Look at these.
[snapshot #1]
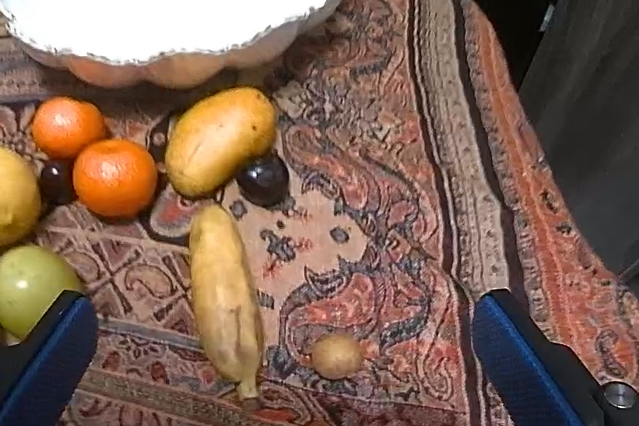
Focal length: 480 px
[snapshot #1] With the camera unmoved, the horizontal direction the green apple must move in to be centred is right.
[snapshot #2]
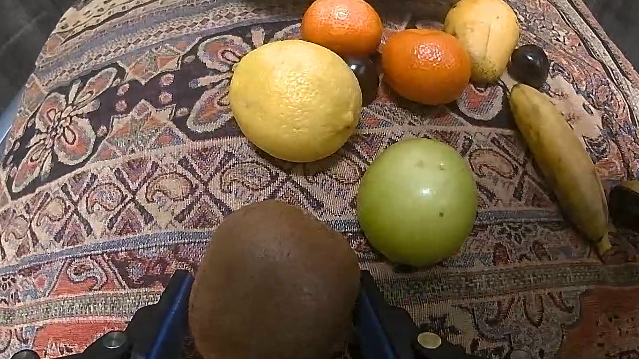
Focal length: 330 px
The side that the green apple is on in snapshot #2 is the right.
